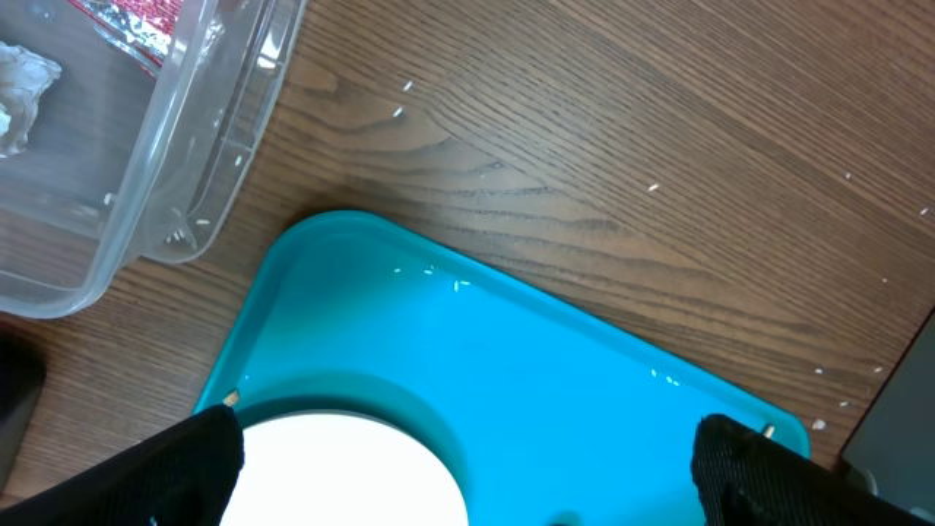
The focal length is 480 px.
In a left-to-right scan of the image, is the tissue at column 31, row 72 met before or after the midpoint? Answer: before
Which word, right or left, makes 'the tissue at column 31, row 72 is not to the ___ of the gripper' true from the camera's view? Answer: right
